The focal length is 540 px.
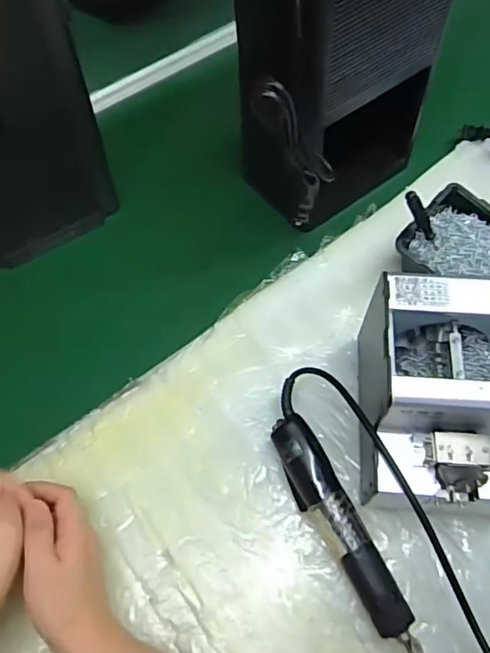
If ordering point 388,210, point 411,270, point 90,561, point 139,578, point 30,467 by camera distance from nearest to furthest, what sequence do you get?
1. point 90,561
2. point 139,578
3. point 30,467
4. point 411,270
5. point 388,210

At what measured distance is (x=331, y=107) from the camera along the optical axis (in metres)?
0.538

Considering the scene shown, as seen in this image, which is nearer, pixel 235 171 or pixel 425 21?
pixel 425 21

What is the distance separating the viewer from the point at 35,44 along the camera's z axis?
1.444ft

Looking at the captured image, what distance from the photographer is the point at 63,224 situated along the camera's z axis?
2.176 feet

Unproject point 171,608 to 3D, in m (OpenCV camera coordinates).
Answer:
(-0.065, 0.250, 0.481)

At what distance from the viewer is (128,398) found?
57.5 cm

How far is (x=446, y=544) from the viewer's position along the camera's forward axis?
1.664 ft

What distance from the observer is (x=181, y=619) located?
1.563ft

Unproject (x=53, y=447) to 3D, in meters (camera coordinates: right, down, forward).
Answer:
(-0.195, 0.124, 0.551)

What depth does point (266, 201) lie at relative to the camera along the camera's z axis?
74.8 cm

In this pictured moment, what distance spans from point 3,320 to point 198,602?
1.621ft

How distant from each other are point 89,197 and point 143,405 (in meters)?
0.271

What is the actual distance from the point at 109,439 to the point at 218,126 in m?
0.449

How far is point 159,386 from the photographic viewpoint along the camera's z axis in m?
0.576

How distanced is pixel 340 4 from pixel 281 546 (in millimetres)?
483

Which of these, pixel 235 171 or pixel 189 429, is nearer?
pixel 189 429

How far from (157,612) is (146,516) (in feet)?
0.268

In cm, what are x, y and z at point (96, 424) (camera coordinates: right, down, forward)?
(-15.5, 10.2, 56.3)

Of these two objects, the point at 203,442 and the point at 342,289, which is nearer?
the point at 203,442

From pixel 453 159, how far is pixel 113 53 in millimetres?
651

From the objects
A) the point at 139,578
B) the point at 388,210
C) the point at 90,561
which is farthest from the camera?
the point at 388,210

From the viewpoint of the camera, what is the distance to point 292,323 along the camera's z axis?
60.8 centimetres
